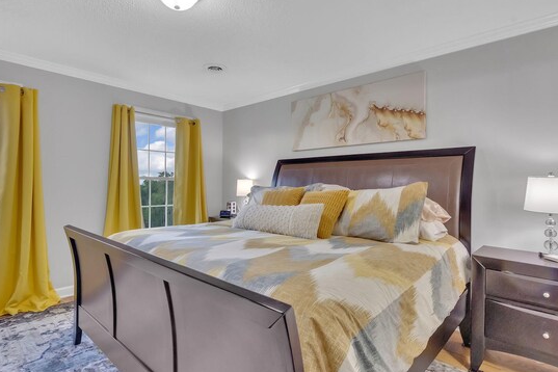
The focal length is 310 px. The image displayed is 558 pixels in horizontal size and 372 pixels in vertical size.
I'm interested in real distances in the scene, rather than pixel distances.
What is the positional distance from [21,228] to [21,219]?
7cm

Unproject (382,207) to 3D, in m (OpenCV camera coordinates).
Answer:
(0.71, 0.15, 2.19)

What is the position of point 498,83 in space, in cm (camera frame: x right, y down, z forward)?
(163, -76, 248)

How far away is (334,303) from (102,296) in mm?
1440

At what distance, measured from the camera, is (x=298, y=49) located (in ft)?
8.93

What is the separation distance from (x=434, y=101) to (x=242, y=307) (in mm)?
2592

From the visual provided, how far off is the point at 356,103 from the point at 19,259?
3459 millimetres

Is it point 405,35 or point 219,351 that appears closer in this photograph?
point 219,351

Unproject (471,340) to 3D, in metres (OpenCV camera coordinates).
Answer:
(1.28, 1.04, 2.13)

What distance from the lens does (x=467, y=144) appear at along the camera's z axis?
260cm

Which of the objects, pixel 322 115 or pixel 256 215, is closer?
pixel 256 215

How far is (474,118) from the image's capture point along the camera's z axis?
257 cm

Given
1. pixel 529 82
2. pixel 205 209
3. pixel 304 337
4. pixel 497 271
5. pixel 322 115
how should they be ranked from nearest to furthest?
1. pixel 304 337
2. pixel 497 271
3. pixel 529 82
4. pixel 322 115
5. pixel 205 209

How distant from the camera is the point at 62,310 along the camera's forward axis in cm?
264

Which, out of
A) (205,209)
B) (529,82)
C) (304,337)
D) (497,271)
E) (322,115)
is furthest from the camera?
(205,209)

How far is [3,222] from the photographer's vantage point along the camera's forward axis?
2.55 m

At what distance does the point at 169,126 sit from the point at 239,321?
3.52m

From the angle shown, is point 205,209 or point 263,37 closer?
point 263,37

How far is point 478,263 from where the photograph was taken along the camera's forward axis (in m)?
2.01

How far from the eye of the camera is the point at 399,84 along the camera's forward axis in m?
2.91

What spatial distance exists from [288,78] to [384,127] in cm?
114

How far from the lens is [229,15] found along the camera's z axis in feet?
7.14

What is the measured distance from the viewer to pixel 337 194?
2.38 meters
